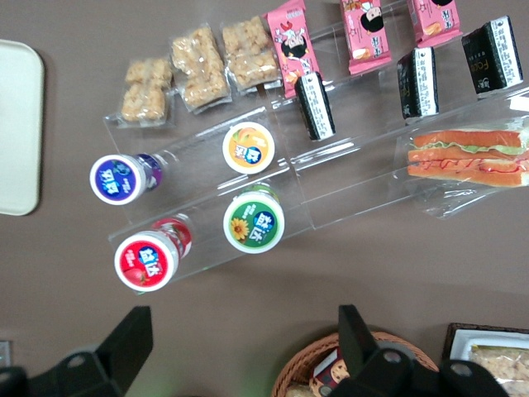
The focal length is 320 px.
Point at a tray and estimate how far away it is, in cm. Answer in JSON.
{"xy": [16, 125], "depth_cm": 49.8}
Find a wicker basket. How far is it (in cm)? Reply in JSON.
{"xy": [331, 364], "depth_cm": 48.1}
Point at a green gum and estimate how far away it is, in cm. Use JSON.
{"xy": [255, 220], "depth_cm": 28.4}
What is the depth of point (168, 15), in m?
0.474
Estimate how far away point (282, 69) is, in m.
0.423
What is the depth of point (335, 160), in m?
0.505
